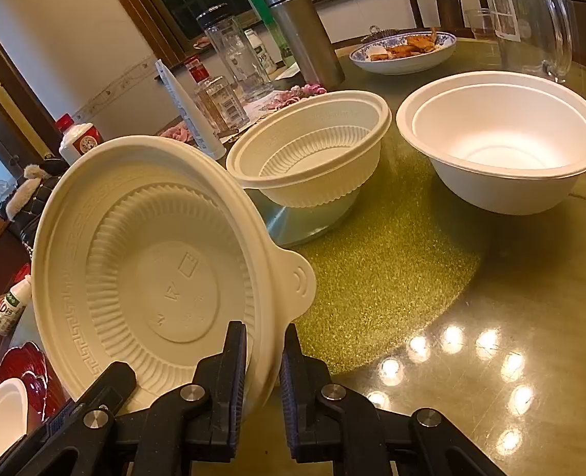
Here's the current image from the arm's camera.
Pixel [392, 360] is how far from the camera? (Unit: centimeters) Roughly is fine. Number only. 16
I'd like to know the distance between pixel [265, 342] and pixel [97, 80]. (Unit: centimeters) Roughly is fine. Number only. 196
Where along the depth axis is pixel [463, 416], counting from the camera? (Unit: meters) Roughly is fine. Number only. 0.13
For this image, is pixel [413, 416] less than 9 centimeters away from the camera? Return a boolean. true
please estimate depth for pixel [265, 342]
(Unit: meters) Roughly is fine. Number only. 0.10
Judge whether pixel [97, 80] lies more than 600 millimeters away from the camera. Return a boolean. true
